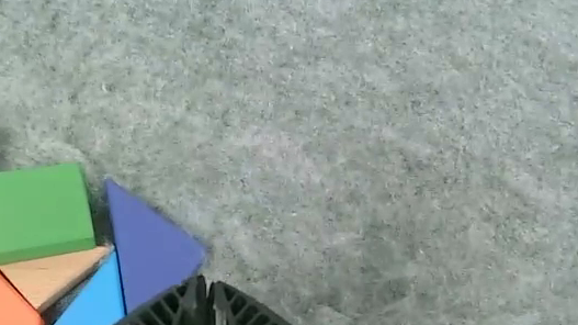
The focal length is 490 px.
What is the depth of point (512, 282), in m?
0.22
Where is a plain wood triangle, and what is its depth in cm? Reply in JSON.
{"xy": [44, 279], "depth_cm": 17.3}
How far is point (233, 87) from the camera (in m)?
0.23
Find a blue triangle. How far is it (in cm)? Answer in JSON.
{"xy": [159, 255], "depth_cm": 18.3}
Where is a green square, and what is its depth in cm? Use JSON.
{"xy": [37, 216], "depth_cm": 17.4}
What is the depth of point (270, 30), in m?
0.24
